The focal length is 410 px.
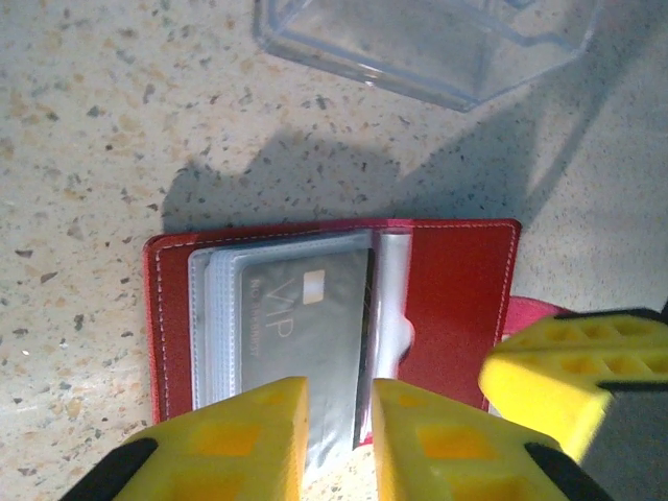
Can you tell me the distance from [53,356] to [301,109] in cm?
10.0

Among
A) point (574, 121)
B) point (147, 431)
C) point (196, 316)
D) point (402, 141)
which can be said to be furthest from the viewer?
point (574, 121)

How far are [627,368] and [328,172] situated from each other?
11.5 cm

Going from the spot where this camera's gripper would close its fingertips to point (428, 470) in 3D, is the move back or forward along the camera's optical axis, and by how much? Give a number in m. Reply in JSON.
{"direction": "back", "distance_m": 0.037}

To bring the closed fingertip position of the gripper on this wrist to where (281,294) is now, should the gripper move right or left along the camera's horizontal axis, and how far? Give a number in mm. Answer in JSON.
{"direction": "left", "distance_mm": 18}

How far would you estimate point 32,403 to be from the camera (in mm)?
103

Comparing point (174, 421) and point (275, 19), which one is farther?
point (275, 19)

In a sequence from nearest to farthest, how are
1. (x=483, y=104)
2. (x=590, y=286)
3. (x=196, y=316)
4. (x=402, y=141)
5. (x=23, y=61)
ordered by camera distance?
(x=23, y=61), (x=196, y=316), (x=402, y=141), (x=483, y=104), (x=590, y=286)

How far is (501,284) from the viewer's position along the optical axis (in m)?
0.210

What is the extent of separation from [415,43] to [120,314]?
0.139 m

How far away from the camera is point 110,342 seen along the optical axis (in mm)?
112

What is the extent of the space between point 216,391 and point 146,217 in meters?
0.055

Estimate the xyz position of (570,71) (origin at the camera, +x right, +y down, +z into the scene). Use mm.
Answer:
(135, -102, 230)

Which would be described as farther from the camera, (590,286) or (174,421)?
(590,286)

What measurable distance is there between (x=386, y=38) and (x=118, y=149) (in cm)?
10.0

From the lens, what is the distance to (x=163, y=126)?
10.8 centimetres

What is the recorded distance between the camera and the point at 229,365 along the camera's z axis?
0.399 feet

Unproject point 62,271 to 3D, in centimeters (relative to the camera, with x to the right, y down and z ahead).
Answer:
(-6.8, 0.6, 10.1)

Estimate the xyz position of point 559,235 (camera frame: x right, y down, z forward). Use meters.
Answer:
(0.150, -0.010, 0.268)

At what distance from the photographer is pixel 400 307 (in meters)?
0.170

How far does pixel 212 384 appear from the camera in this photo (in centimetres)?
12.2

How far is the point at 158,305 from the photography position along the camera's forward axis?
11.1 centimetres

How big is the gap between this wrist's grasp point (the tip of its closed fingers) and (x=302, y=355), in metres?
0.046

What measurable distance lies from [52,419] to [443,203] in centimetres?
16.2

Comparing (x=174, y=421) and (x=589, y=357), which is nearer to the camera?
(x=174, y=421)

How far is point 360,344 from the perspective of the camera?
15.6 cm

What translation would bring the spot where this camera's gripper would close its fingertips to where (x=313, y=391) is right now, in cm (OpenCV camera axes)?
(-0.8, 1.6, 5.2)
